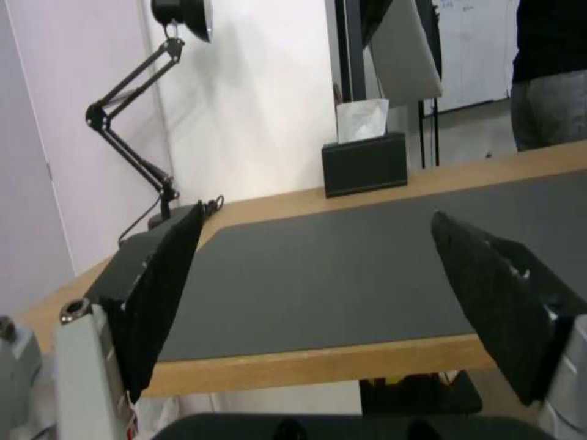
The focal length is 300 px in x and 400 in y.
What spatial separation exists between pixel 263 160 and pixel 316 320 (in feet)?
2.093

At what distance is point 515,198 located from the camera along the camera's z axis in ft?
1.594

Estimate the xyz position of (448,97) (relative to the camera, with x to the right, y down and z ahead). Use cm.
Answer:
(137.9, -83.9, 263.9)

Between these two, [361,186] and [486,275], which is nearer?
[486,275]

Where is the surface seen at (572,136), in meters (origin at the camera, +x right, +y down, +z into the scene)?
(0.934, -0.217, 0.990)

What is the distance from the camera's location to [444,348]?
0.812 feet

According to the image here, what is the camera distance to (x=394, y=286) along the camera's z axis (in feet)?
1.081

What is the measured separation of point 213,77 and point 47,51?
51.8 centimetres

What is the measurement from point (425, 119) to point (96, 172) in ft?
8.609

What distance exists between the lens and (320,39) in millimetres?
818

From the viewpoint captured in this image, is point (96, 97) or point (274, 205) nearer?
point (274, 205)

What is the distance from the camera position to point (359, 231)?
49.3 cm

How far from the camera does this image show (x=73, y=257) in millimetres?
1001

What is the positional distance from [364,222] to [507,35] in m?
2.819

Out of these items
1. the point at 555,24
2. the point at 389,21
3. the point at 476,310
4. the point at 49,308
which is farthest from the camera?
the point at 389,21

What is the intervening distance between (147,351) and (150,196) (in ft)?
3.088

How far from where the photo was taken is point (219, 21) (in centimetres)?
84.6

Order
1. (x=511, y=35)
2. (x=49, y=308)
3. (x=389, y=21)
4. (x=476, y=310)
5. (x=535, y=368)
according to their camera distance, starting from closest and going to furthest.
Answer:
(x=535, y=368), (x=476, y=310), (x=49, y=308), (x=389, y=21), (x=511, y=35)

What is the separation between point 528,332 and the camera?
77 mm

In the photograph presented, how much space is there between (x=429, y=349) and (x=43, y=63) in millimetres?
1183

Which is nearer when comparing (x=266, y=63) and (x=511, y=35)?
(x=266, y=63)

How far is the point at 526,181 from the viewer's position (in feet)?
1.831

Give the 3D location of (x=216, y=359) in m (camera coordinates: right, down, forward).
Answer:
(-0.074, 0.099, 0.284)
